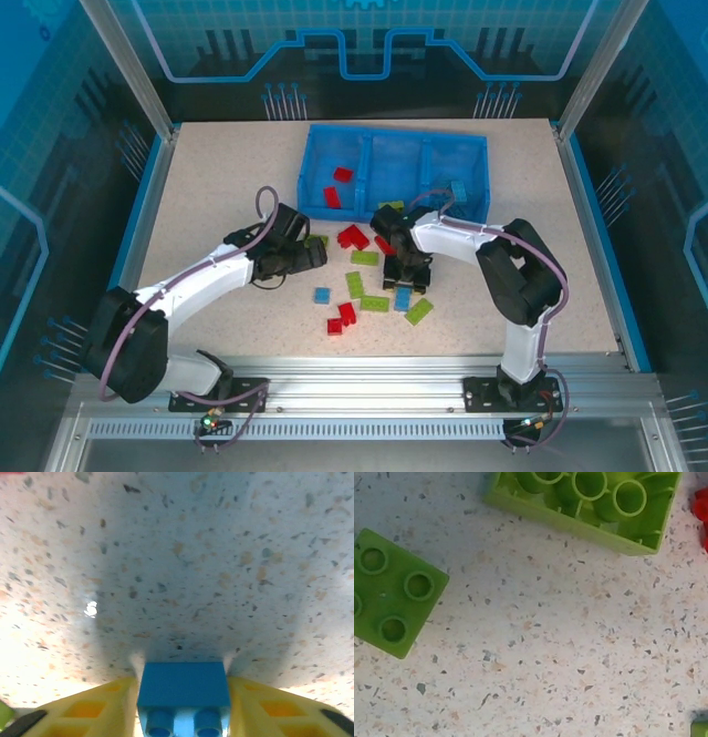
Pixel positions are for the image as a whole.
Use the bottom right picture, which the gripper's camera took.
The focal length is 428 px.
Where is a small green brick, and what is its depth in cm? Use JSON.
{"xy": [381, 592], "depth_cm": 13.4}
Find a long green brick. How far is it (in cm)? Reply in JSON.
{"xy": [585, 478], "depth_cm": 15.1}
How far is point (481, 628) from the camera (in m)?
0.162
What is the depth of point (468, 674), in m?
0.162
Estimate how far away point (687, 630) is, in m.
0.183
